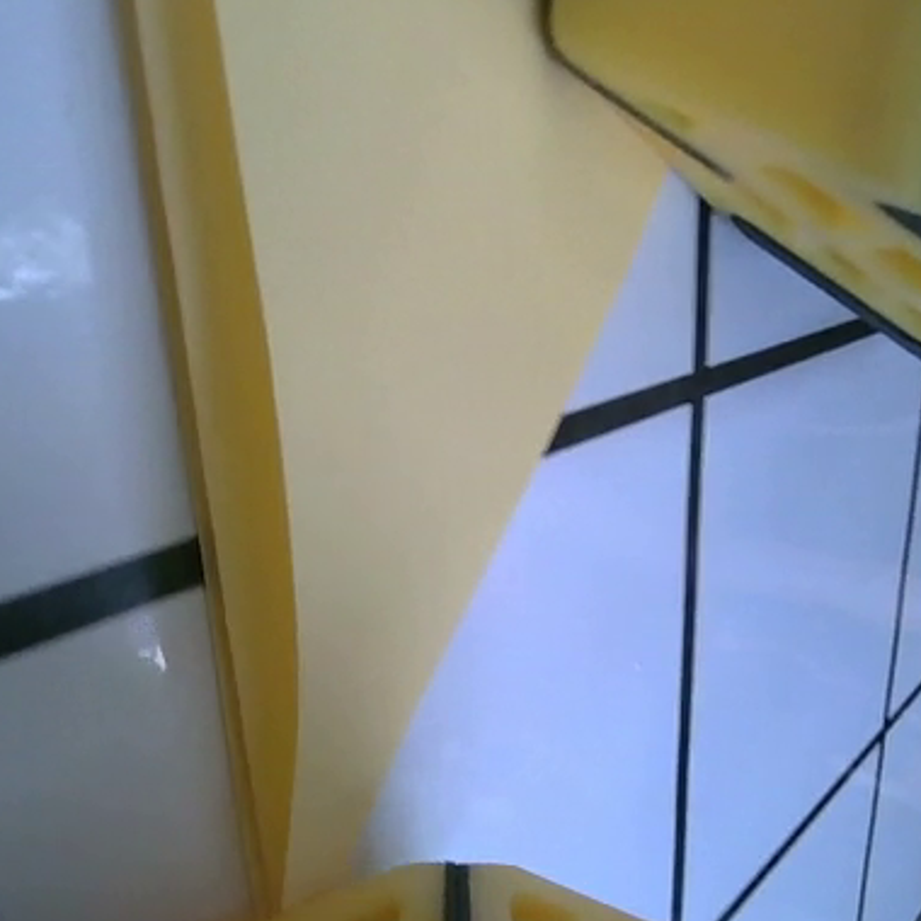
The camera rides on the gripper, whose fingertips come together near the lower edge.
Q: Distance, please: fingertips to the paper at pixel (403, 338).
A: Roughly 2.2 inches.
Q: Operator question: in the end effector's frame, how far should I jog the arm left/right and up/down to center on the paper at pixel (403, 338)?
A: Left: 0.2 inches and up: 2.1 inches.
